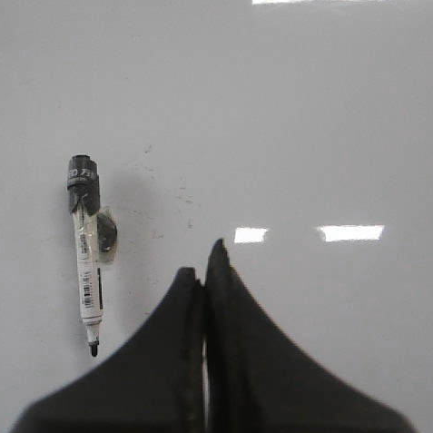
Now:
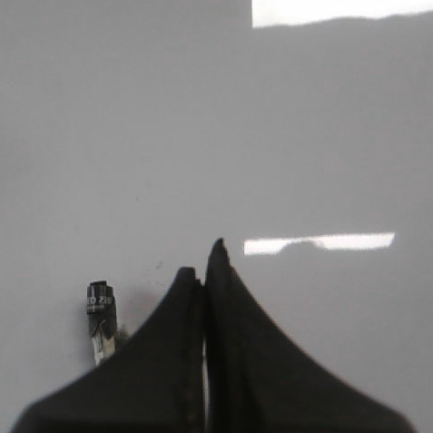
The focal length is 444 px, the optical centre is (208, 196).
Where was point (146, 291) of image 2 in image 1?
[134, 177]
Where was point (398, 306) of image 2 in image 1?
[403, 199]
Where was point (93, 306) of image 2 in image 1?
[75, 178]
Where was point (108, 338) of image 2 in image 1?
[90, 214]
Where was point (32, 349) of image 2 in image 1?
[6, 231]
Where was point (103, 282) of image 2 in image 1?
[87, 156]
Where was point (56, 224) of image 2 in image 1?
[37, 101]
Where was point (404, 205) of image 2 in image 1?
[413, 96]
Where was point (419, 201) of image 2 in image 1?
[430, 91]
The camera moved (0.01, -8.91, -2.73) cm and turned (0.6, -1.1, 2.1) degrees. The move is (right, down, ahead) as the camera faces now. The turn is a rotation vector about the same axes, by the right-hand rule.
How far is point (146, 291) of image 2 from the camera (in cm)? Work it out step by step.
Same point in image 1: (134, 177)
Lens distortion: small
Without the rotation = (134, 177) rotated by (-0.6, 1.1, -2.1) degrees = (142, 184)
Disparity in y = 184 - 291 = -107 px
Pixels from centre = 184 - 196 = -12 px
Depth = (focal length * move down - pixels from centre * move ahead) / disparity = (444 * (-8.91) - (-12) * (-2.73)) / (-107) = (-3956.04 - 32.76) / (-107) = -3988.8 / (-107) = 37.3 cm
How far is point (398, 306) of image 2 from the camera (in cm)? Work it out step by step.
Same point in image 1: (403, 199)
Lens distortion: small
Without the rotation = (403, 199) rotated by (-0.6, 1.1, -2.1) degrees = (413, 196)
Disparity in y = 196 - 306 = -110 px
Pixels from centre = 196 - 196 = 0 px
Depth = (focal length * move down - pixels from centre * move ahead) / disparity = (444 * (-8.91) - 0 * (-2.73)) / (-110) = (-3956.04 - 0) / (-110) = -3956.04 / (-110) = 36.0 cm
